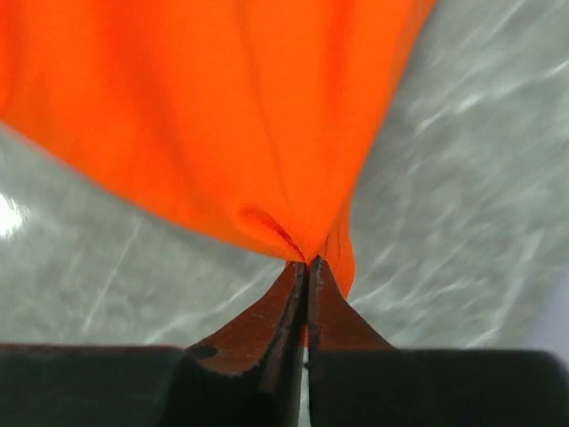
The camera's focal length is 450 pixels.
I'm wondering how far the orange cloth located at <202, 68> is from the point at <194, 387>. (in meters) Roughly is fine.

~0.27 meters

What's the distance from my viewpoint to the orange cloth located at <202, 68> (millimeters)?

It's roughly 281 millimeters from the lens.

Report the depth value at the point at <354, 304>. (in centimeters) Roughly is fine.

I'd say 33 centimeters.

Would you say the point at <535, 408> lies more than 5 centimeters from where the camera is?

No

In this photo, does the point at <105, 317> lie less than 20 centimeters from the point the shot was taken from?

No

